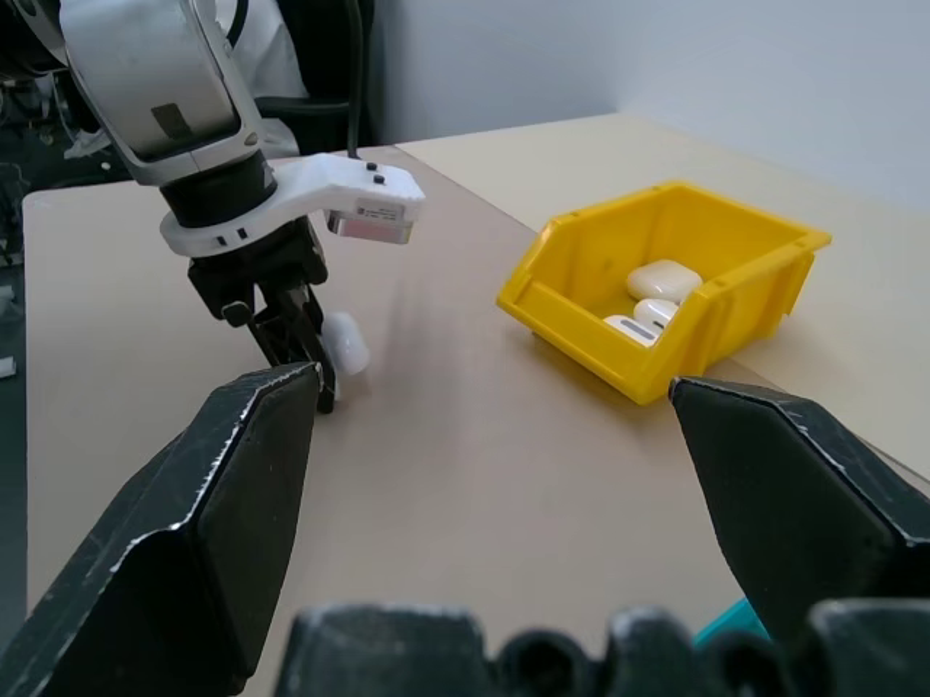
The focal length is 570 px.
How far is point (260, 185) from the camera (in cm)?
25.2
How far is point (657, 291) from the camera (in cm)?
39.3
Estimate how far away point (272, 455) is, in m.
0.075
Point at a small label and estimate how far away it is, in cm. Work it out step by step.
Pixel: (369, 209)
Endpoints: (355, 207), (403, 215)
Size in pixels = sqrt((403 - 355)^2 + (215 - 207)^2) = 49 px
True size: about 2.3 cm
Depth = focal length * true size / size in pixels = 570 * 2.3 / 49 = 26.8 cm
